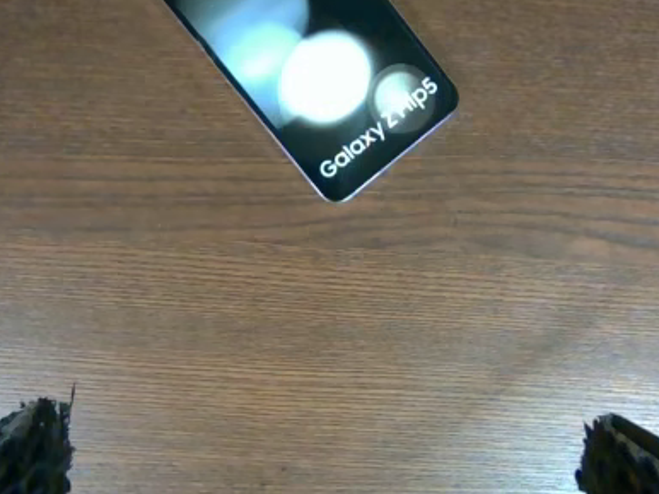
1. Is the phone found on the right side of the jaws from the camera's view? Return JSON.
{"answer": false}
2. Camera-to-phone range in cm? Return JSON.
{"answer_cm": 22.2}
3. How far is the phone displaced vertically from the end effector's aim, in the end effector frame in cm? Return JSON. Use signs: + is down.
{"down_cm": -5.8}
